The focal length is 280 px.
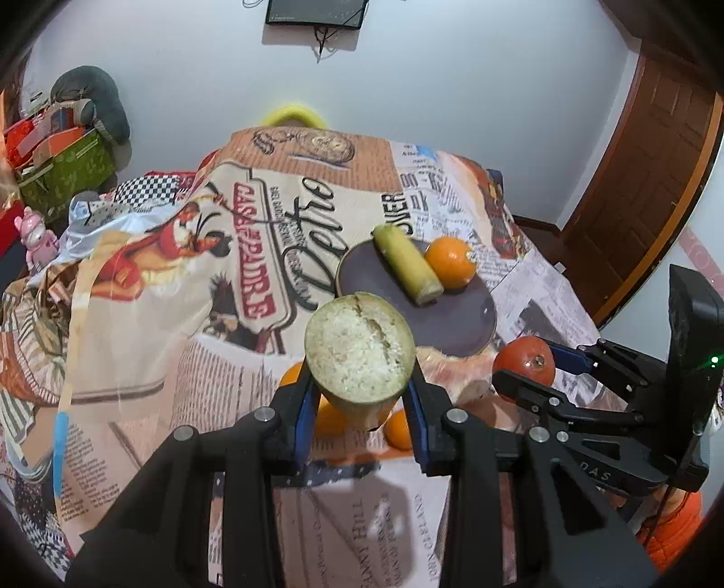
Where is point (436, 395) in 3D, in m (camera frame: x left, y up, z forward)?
(-0.025, -0.036, 0.088)

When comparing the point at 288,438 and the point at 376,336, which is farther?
the point at 376,336

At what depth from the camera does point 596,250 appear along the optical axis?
1490 millimetres

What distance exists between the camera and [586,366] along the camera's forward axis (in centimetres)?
14.9

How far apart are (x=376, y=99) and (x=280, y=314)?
49.00 inches

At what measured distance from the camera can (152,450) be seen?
0.519 feet

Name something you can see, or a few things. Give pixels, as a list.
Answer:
- wooden door (642,190)

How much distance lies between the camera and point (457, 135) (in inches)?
50.14

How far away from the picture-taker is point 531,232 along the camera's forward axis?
183.9 centimetres

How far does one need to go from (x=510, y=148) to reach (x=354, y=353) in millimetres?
1790

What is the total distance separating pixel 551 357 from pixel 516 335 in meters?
0.181

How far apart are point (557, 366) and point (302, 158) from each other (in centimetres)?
50.1

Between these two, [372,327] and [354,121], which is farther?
[354,121]

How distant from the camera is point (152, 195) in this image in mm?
581

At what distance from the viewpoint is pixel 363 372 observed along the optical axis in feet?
0.292

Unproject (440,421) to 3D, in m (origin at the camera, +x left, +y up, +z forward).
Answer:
(-0.024, -0.040, 0.077)

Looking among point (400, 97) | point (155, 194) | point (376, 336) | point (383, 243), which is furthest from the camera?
point (400, 97)

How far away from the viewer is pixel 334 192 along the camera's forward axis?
1.491ft
